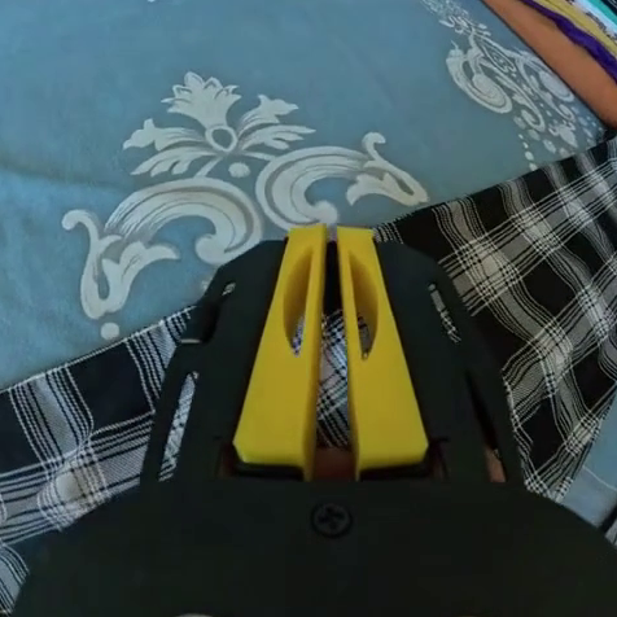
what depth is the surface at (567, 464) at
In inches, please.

8.2 in

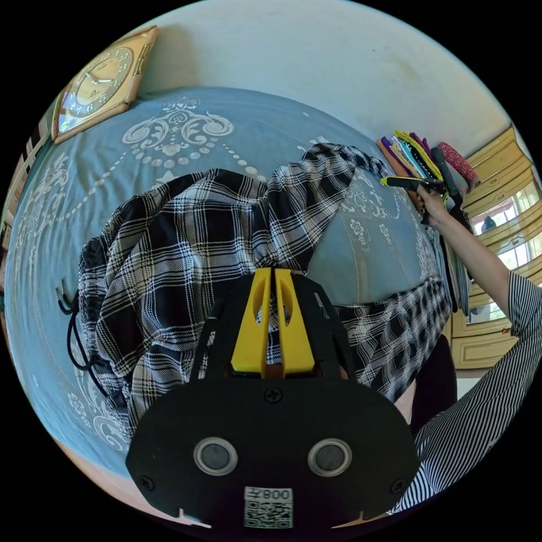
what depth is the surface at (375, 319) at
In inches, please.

9.3 in

